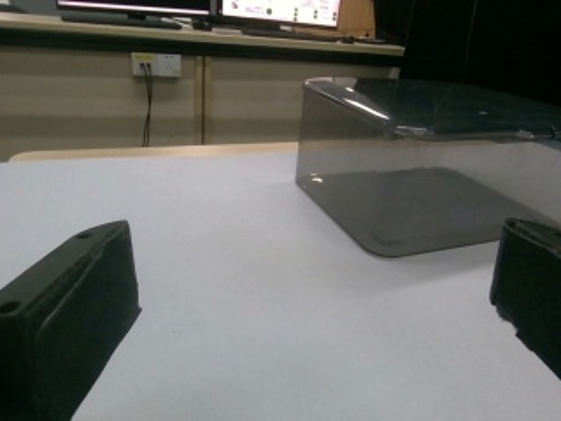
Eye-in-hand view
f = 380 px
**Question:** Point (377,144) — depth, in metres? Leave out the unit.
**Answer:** 0.267

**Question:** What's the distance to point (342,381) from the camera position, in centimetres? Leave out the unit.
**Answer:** 18.8

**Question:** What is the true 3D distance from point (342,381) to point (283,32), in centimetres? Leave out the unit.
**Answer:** 181.1

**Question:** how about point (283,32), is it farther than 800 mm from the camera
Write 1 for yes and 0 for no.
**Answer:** 1

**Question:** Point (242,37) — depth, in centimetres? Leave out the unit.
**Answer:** 143.7

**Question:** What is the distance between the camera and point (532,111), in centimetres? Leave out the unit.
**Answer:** 32.8

